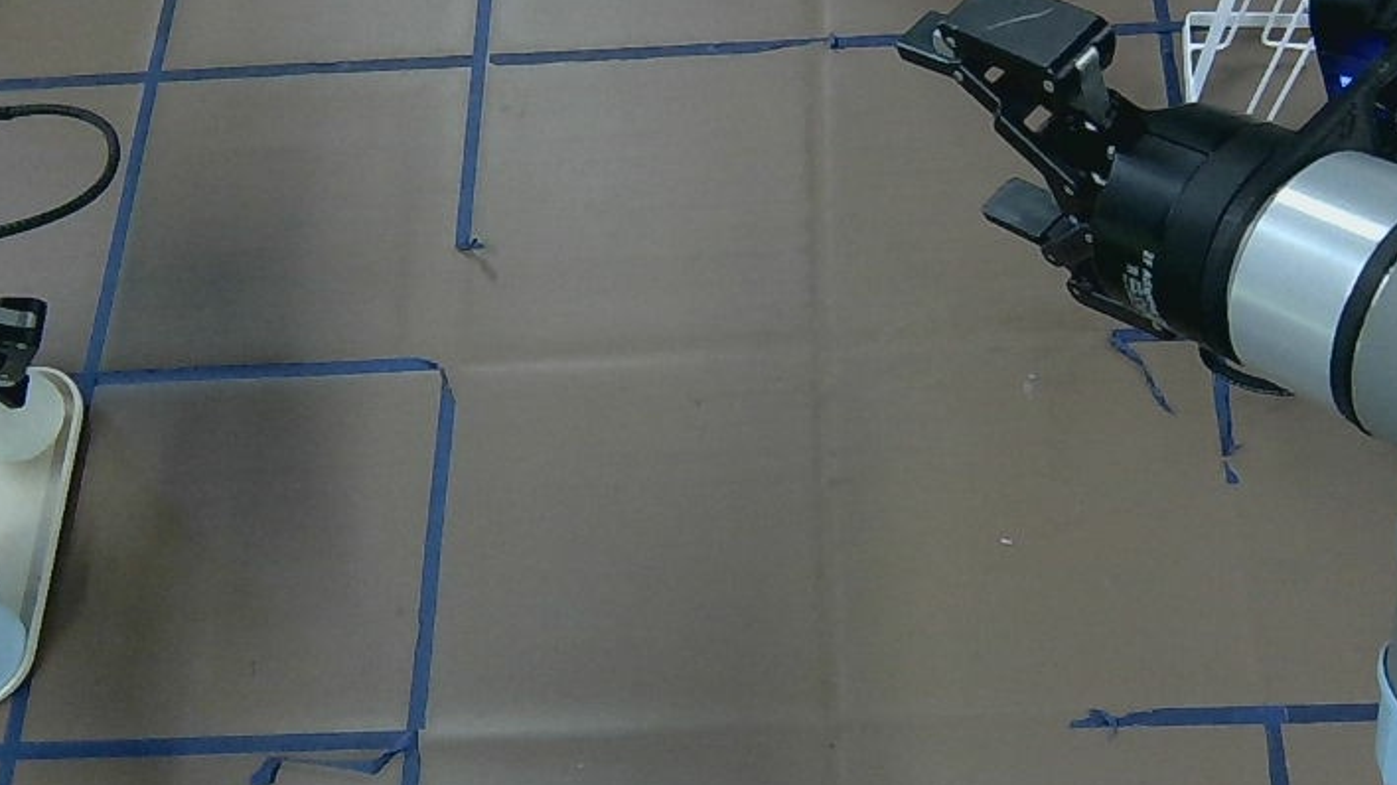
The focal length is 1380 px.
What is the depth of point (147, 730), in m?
0.805
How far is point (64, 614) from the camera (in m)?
0.839
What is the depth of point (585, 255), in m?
0.922
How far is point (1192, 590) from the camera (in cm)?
80.8
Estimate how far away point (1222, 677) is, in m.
0.786
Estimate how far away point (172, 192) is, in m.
0.962
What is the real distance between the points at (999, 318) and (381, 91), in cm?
47.0
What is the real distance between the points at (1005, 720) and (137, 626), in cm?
52.1
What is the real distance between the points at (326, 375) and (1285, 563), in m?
0.610
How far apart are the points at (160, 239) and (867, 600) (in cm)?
54.5
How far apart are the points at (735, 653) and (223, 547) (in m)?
0.327
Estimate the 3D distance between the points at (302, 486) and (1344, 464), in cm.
64.2
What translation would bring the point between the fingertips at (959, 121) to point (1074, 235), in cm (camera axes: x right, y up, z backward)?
3.5, -5.2, 5.9
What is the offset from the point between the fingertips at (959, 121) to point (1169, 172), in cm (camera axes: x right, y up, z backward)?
5.1, -3.9, 12.8
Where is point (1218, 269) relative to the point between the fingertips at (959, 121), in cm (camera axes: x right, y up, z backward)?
6.2, -7.1, 14.2
